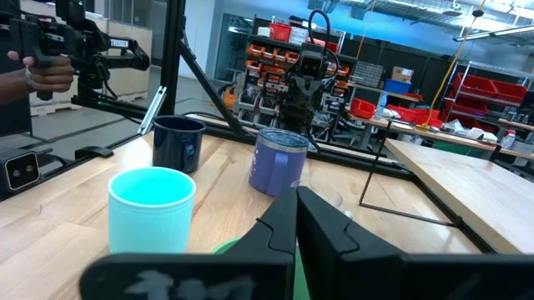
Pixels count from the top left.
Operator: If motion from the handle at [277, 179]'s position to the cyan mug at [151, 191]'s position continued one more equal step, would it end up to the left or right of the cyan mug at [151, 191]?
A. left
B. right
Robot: A.
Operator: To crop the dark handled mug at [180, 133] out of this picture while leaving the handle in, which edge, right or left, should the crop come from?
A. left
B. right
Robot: A.
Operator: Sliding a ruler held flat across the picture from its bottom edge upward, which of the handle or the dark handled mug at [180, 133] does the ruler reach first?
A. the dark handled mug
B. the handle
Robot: B.
